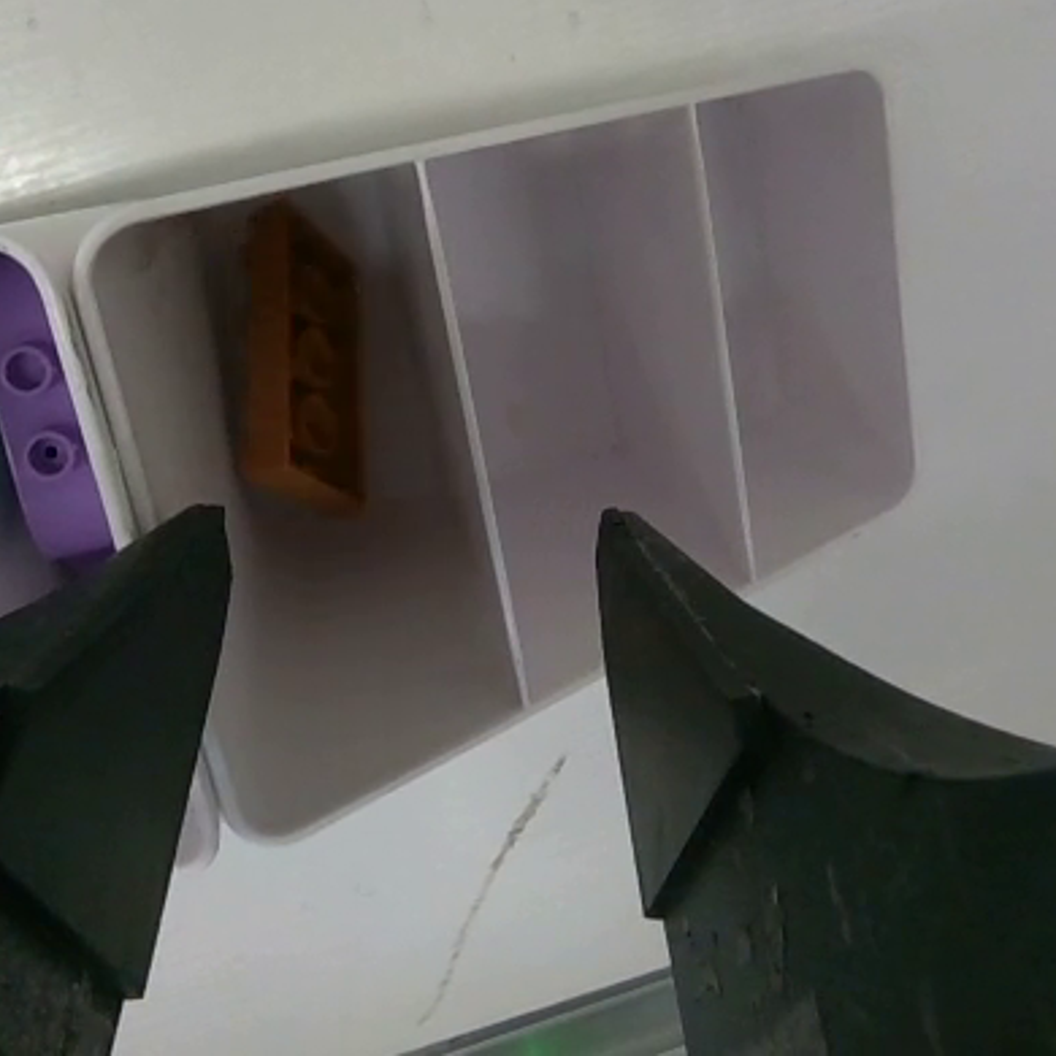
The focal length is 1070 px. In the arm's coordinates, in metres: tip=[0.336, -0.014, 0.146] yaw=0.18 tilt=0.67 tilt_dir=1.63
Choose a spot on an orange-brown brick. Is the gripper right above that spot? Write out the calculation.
Orange-brown brick: at (301, 339)
Where the gripper would land: (380, 374)
Offset right in the picture ~ -0.018 m
Offset up in the picture ~ 0.013 m
Picture right, in the arm's axes = (cos(yaw), sin(yaw)) = (cos(0.18), sin(0.18)) = (0.984, 0.179)
Picture up, in the arm's axes = (-sin(yaw), cos(yaw)) = (-0.179, 0.984)
Move = offset right * picture right + offset up * picture up = -0.018 * (0.984, 0.179) + 0.013 * (-0.179, 0.984) = (-0.020, 0.010) m
Target = tip + move = (0.336, -0.014) + (-0.020, 0.010) = (0.316, -0.004) m
Distance to move = sqrt((-0.020)**2 + 0.010**2) = 0.022 m
Lined up (within 0.02 m)? 0.022 >= 0.02, so no
